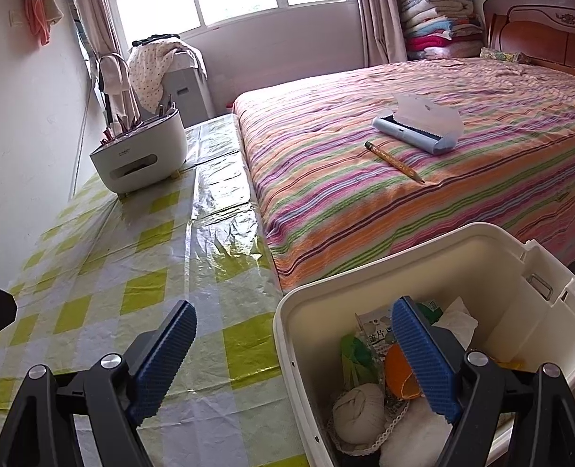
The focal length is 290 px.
[request] Could you tell me how far apart the white wad located at <358, 410> and the striped bed located at <459, 149> really are?
[reply] 0.360m
[request] Estimate depth: the striped bed located at <459, 149>.
[reply] 0.351m
[request] Does the blue pencil case located at <415, 134> lie farther from the camera than the spot at <64, 162>?
[reply] nope
